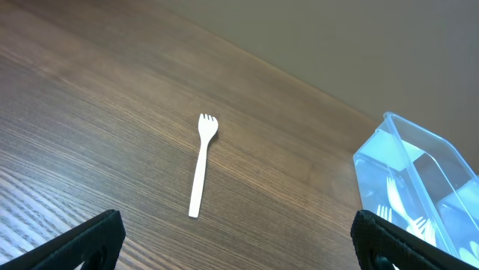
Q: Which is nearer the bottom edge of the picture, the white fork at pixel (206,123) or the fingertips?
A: the fingertips
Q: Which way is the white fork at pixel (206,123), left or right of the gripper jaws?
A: left
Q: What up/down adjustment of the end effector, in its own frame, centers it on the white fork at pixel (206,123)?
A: 6.2 centimetres down
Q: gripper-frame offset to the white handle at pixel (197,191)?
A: 4.6 centimetres left, 10.2 centimetres down, 14.3 centimetres forward
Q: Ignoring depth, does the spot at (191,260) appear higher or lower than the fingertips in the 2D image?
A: lower
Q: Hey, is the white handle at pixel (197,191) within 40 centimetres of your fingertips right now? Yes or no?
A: yes
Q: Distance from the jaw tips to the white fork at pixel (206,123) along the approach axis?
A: around 24.1 centimetres
